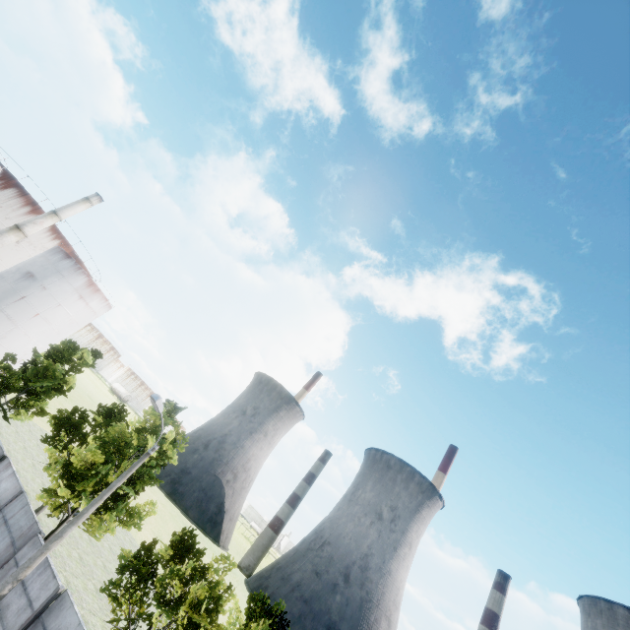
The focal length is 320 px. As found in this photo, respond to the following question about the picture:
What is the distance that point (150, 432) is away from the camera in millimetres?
18578

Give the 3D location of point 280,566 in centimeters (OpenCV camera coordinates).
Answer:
(-802, 5774, 7231)

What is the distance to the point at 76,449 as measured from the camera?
1530 centimetres

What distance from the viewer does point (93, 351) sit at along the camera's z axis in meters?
26.4

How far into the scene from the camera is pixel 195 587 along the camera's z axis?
1325 cm

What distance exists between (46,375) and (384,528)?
257ft

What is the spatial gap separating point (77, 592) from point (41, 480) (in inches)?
528

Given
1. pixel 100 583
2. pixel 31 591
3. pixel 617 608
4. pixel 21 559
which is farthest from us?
pixel 617 608

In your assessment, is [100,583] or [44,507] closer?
[44,507]

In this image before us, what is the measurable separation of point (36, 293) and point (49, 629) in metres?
50.0

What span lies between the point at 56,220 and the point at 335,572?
8366cm

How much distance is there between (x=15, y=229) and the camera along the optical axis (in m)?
42.4

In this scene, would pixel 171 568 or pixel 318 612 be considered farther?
pixel 318 612

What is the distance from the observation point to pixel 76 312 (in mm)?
50656

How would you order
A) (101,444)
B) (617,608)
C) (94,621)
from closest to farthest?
1. (101,444)
2. (94,621)
3. (617,608)

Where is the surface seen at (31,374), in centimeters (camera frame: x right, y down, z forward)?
(-2061, 434, 2294)

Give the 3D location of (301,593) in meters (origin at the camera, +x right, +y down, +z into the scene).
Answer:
(-2.72, 57.00, 64.56)

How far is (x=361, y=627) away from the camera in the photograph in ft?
203

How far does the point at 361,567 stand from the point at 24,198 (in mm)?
110229

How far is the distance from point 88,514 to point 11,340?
157 ft

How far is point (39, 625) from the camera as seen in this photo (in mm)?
11148

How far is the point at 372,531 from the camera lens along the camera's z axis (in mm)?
74438

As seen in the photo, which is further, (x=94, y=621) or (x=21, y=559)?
(x=94, y=621)
